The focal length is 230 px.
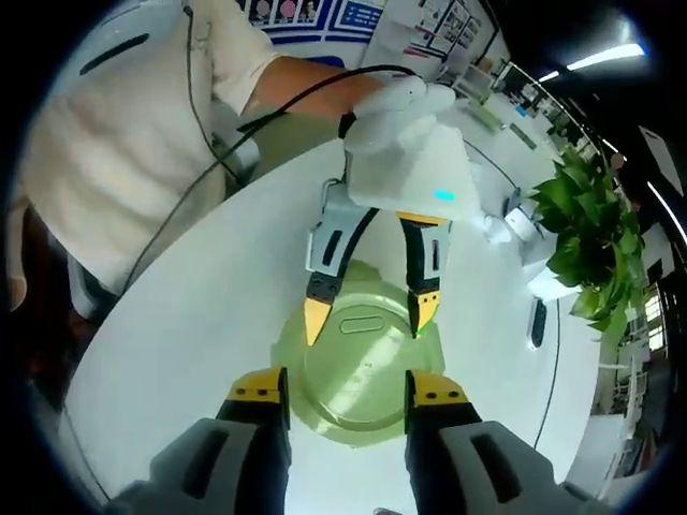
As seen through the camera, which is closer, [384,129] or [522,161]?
[384,129]

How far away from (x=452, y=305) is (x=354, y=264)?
0.190 meters

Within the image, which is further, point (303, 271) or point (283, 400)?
point (303, 271)

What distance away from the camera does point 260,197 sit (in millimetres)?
317

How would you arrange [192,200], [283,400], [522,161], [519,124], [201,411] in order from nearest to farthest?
[283,400] < [201,411] < [192,200] < [522,161] < [519,124]

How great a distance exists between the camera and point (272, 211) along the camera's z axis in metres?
0.313

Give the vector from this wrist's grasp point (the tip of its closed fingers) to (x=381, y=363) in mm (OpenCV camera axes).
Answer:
(13, 38, 74)

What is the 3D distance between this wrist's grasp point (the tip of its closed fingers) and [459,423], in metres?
0.073

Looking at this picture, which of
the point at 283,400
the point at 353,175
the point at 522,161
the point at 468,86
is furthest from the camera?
the point at 468,86

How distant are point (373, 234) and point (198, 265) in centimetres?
25.8

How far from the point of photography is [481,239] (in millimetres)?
415

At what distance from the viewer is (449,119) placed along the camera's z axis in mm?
653

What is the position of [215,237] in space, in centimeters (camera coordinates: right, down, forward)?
(-19.5, -3.8, 27.2)

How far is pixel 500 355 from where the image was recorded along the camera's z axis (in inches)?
12.57

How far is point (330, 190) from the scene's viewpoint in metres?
0.147

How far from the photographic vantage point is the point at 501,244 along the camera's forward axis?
1.422ft

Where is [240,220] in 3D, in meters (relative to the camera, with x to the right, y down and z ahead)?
(-0.165, -0.064, 0.294)

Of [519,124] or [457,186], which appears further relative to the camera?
[519,124]

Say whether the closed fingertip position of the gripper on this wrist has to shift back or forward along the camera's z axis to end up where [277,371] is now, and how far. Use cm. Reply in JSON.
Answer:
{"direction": "back", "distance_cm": 3.4}

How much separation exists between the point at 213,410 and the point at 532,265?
61.1 cm

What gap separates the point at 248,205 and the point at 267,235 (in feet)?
0.208

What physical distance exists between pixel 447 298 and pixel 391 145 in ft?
0.960

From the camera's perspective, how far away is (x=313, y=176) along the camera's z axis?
0.362 meters

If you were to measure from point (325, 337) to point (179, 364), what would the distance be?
194 mm

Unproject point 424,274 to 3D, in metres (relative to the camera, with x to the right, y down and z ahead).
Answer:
(0.057, 0.008, 0.184)

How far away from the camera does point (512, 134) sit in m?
0.952

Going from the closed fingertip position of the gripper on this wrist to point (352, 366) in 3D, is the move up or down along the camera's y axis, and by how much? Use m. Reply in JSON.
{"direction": "down", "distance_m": 0.038}
